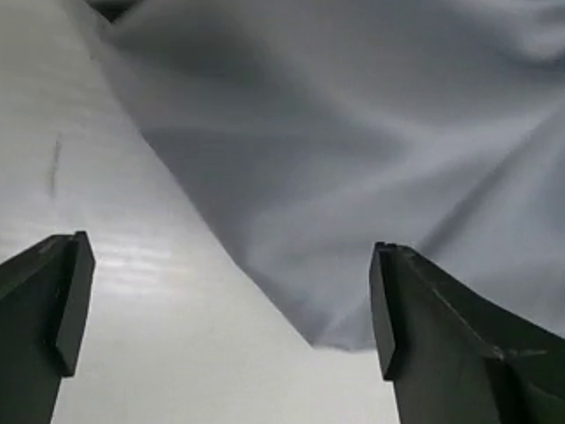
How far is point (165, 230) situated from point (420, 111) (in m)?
0.104

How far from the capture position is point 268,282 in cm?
26.5

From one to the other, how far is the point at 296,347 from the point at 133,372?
76mm

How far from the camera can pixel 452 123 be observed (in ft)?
0.865

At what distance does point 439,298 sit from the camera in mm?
108

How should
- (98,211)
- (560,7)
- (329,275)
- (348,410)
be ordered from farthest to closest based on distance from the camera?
(348,410) > (329,275) > (560,7) > (98,211)

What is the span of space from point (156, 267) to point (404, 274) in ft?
0.408

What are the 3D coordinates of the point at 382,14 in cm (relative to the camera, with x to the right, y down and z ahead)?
(3.4, -6.8, 23.4)

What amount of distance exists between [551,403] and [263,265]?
0.196m

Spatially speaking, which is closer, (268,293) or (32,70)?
(32,70)

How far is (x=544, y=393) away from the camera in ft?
0.232

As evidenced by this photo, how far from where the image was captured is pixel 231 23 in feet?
0.680

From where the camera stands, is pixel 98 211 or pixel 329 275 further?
pixel 329 275

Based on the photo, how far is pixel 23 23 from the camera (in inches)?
6.85

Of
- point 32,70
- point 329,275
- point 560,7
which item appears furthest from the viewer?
point 329,275

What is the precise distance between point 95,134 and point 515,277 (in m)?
0.228

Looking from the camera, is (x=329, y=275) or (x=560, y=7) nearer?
(x=560, y=7)

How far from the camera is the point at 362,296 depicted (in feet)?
0.972

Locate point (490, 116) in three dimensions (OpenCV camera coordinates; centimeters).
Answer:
(7.9, -3.7, 26.4)

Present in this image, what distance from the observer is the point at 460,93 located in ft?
0.841

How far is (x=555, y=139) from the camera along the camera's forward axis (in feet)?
0.982

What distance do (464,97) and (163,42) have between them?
0.118 meters

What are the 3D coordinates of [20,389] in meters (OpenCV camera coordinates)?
(-0.044, 0.030, 0.116)
